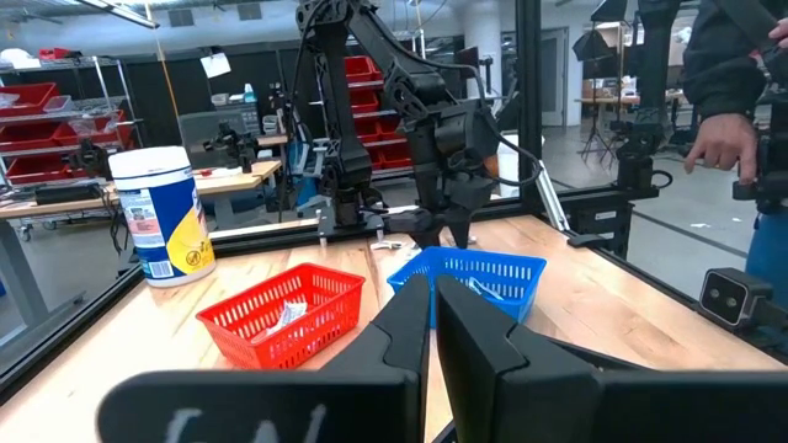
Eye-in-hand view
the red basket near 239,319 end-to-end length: 0.156 m
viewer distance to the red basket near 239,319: 0.440 m
